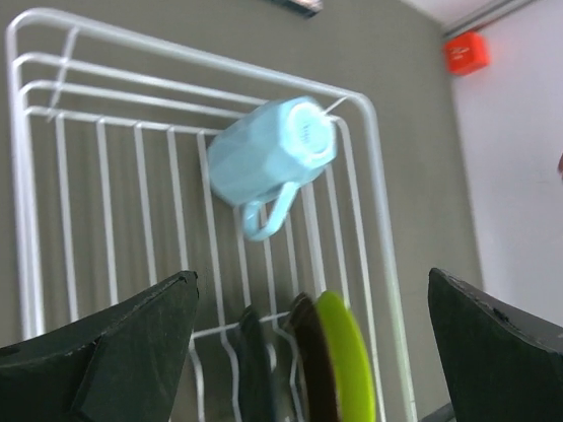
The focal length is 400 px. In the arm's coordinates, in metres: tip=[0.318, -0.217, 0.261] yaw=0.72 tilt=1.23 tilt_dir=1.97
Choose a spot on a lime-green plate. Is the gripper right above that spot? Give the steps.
Lime-green plate: at (354, 378)
Going straight down, the gripper lands at: (119, 303)
Error right in the image ~ 0.164 m
Error up in the image ~ -0.062 m
Image right, in the arm's axes = (cos(yaw), sin(yaw)) = (cos(0.72), sin(0.72)) = (0.752, 0.659)
Image up, in the arm's axes = (-sin(yaw), cos(yaw)) = (-0.659, 0.752)
Move = error right * image right + error up * image up = 0.164 * (0.752, 0.659) + (-0.062) * (-0.659, 0.752) = (0.164, 0.061) m
Goal = tip + move = (0.318, -0.217) + (0.164, 0.061) = (0.482, -0.156) m
Length of the move = sqrt(0.164**2 + 0.061**2) = 0.175 m
Lined up (within 0.02 m)? 0.175 >= 0.02, so no
